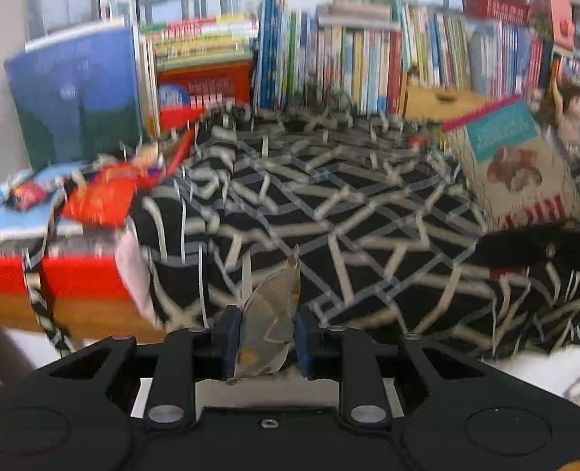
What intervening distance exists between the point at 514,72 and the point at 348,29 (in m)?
0.531

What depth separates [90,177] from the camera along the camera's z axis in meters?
0.352

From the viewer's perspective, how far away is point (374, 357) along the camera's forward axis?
86 millimetres

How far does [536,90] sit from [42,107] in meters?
1.207

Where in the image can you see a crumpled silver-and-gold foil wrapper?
(274, 309)

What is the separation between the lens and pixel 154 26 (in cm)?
62.6

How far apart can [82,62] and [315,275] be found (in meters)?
0.430

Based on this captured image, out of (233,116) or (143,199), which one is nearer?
(143,199)

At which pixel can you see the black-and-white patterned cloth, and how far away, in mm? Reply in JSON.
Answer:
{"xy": [341, 199], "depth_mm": 471}

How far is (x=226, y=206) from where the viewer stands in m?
0.436

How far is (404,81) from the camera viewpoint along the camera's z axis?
76.6 cm

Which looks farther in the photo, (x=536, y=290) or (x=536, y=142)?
(x=536, y=290)

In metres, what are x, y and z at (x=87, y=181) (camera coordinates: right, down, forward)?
(-0.233, -0.063, 0.348)

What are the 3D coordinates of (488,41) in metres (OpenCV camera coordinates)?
(0.545, -0.517, 0.709)

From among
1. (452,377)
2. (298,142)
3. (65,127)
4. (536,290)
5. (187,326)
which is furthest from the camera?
(298,142)

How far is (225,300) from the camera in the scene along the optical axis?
0.311 metres

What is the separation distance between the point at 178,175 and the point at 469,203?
0.420m

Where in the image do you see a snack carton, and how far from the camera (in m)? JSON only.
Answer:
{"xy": [512, 161], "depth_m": 0.134}

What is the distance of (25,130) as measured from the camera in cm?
40.1

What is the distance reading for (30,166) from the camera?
1.451 ft
